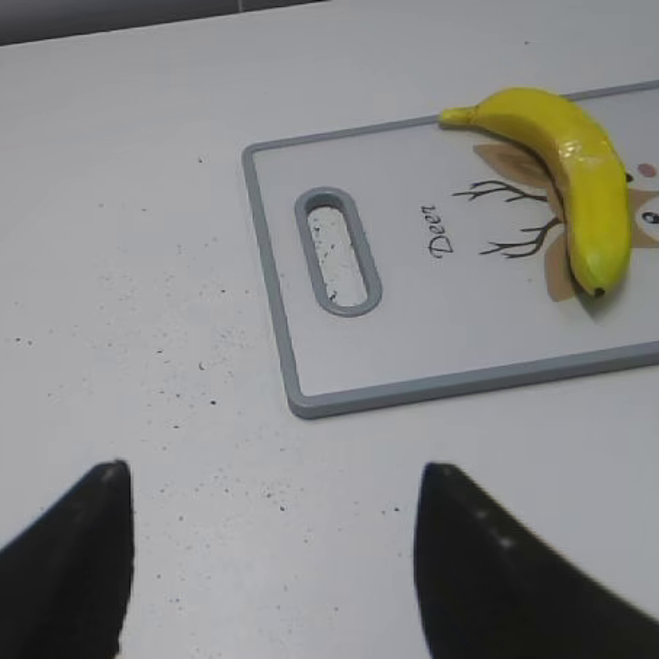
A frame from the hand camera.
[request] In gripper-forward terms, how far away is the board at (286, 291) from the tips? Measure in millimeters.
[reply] 298 millimeters
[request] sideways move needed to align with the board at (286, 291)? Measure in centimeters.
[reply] 1.1 centimeters right
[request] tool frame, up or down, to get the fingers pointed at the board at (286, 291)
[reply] down
